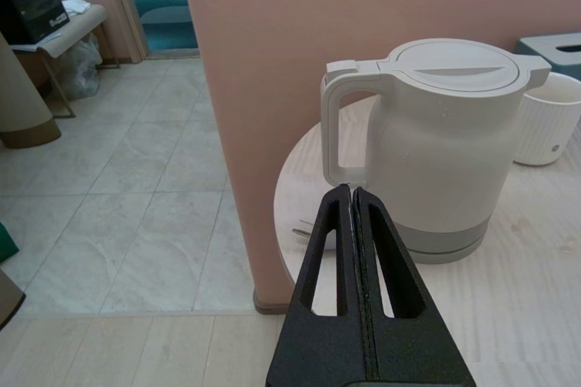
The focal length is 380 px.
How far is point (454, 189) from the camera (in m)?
0.325
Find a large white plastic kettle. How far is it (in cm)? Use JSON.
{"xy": [449, 83], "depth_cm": 28.4}
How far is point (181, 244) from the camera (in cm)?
140.3
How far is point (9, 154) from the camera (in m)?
1.855
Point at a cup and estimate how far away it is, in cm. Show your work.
Pixel: (565, 105)
Opposite edges: (524, 164), (566, 75)
Span in the image = √((566 - 524)² + (164 - 75)²) = 98 px
Actual span ≈ 12.5 cm
Depth = focal length · actual span / span in the image = 380 · 12.5 / 98 = 48.5 cm
